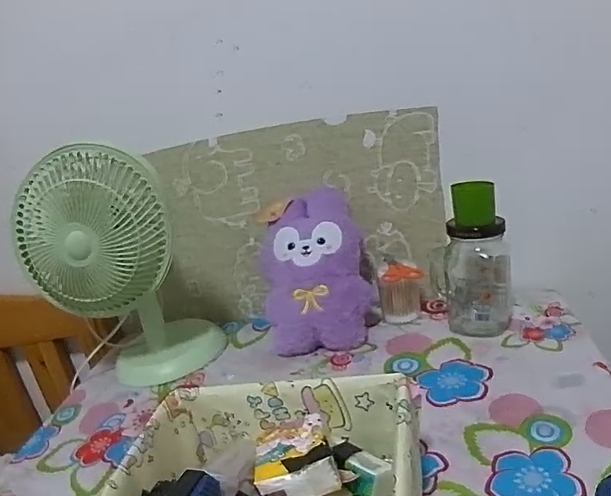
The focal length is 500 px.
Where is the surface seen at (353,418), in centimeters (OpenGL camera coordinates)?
(3.4, -12.7, -35.4)

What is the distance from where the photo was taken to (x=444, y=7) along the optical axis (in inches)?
24.00

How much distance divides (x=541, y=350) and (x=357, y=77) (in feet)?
1.407

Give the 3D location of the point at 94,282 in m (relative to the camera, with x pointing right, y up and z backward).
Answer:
(-0.249, -0.030, -0.549)

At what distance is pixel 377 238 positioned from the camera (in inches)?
28.04

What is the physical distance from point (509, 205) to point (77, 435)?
2.135 ft

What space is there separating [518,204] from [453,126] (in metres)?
0.146

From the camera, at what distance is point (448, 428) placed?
41.5 centimetres

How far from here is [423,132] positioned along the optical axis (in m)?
0.662

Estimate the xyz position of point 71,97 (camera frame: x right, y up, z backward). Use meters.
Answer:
(-0.387, 0.256, -0.726)

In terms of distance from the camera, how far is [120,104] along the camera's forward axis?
2.360 ft

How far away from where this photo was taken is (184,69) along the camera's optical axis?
2.267ft

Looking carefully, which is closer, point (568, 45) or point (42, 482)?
point (42, 482)

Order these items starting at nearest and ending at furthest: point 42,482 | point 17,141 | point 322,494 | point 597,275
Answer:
1. point 322,494
2. point 42,482
3. point 597,275
4. point 17,141

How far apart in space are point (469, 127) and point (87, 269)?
1.699ft

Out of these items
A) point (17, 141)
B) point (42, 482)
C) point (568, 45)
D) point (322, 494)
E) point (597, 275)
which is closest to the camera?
point (322, 494)

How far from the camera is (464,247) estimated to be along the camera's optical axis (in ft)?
1.834

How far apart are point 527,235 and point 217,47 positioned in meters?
0.526

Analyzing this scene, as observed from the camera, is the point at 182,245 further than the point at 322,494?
Yes

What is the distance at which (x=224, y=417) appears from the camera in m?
0.377

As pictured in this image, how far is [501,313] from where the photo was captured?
0.564 metres

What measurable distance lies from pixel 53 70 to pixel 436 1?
0.597 metres
